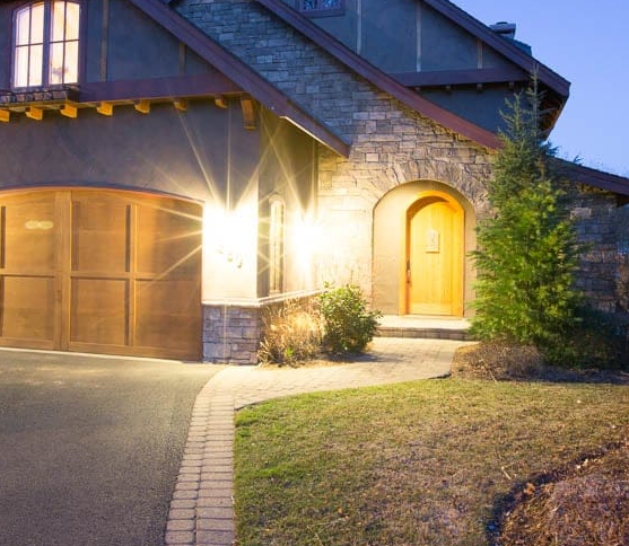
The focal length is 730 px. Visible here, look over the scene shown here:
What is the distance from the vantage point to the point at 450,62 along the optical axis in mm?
16130

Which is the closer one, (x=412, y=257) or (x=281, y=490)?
(x=281, y=490)

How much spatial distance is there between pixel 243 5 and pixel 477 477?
1316cm

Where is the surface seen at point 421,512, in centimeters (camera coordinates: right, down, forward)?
(65, 146, 455)

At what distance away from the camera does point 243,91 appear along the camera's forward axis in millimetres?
10000

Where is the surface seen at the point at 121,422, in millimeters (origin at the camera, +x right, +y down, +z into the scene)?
(-1871, 1451, 7015)

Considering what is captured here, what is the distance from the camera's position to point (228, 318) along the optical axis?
34.1ft

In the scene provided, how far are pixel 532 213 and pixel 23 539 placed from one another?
8.04m

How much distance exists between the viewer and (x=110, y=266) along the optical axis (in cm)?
1109

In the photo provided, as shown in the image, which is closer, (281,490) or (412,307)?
(281,490)

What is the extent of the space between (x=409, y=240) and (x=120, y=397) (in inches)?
352

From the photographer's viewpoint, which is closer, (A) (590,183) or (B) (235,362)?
(B) (235,362)

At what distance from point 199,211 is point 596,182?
679cm

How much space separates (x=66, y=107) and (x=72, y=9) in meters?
1.63

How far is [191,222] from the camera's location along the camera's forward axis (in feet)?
35.3

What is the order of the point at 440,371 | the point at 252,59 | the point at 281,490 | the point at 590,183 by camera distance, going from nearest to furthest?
1. the point at 281,490
2. the point at 440,371
3. the point at 590,183
4. the point at 252,59

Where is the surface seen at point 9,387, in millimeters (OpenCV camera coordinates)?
(-3638, 1371, 8538)

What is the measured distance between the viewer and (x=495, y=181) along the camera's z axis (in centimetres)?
1171

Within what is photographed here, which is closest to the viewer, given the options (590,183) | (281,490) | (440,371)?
(281,490)

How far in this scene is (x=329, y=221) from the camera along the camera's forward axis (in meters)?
14.6

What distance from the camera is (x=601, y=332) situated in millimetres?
10307

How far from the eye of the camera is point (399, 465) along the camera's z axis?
543 cm

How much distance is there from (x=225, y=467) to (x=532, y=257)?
20.4 ft
